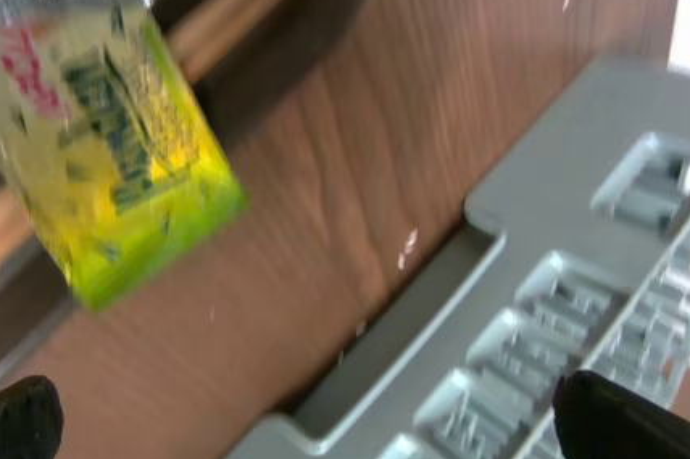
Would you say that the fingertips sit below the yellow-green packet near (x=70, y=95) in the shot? yes
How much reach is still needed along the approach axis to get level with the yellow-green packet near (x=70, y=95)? 5.6 cm
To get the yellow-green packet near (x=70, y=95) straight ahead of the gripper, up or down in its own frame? up
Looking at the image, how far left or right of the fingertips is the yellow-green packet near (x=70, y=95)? left 5.7 cm
